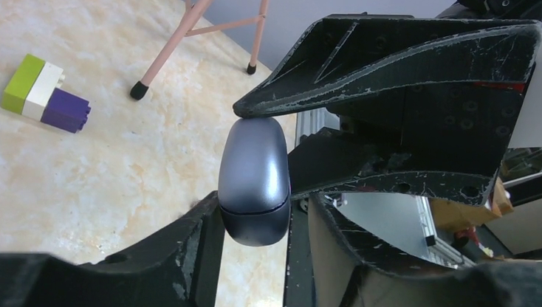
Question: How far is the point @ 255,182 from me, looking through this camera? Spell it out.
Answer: eleven centimetres

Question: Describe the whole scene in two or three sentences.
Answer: A smooth, rounded silvery-grey object is held near the middle of the view, touching a black two-pronged part that extends from the upper right. Black gripper fingers show along the bottom edge. On the beige surface to the left are joined green, white and purple bricks and the thin pinkish legs of a stand with black feet.

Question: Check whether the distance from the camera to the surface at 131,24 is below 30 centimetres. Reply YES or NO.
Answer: NO

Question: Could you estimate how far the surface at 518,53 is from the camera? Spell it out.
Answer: thirteen centimetres

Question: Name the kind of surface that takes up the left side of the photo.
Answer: A beige, marbled-looking surface

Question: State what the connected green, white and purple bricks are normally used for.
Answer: Building things in play

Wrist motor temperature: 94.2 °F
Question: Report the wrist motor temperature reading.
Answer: 94.2 °F

